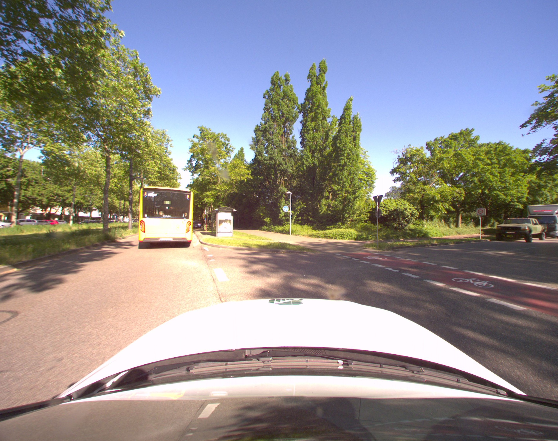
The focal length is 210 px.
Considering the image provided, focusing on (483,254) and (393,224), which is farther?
(393,224)

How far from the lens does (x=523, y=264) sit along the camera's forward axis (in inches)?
317

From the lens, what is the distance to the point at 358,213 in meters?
22.5

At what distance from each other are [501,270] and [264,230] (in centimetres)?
2500

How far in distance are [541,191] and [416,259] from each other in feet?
103

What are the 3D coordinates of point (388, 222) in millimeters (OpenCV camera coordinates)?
(10652, 324, 21092)

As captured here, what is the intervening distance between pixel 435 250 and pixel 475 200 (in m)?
28.9

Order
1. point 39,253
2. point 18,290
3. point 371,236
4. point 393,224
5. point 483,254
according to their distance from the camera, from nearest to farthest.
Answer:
1. point 18,290
2. point 39,253
3. point 483,254
4. point 371,236
5. point 393,224

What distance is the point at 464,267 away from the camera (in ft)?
23.6

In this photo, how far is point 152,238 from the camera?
10.5 m

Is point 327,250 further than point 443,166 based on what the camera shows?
No

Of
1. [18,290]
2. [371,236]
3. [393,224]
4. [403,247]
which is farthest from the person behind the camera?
[393,224]

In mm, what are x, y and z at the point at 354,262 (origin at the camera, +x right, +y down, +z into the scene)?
(2717, 1625, 7938)

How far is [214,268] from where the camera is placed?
6.69 meters

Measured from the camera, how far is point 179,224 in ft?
36.0

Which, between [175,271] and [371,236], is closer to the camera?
[175,271]

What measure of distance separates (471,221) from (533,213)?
761 cm

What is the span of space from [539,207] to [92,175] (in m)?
63.5

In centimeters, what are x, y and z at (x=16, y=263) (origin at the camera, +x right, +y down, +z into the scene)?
(-818, 135, 640)

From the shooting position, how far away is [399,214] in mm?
20891

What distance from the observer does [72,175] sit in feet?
116

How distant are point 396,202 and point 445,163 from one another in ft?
21.3

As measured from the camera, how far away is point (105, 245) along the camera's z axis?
491 inches
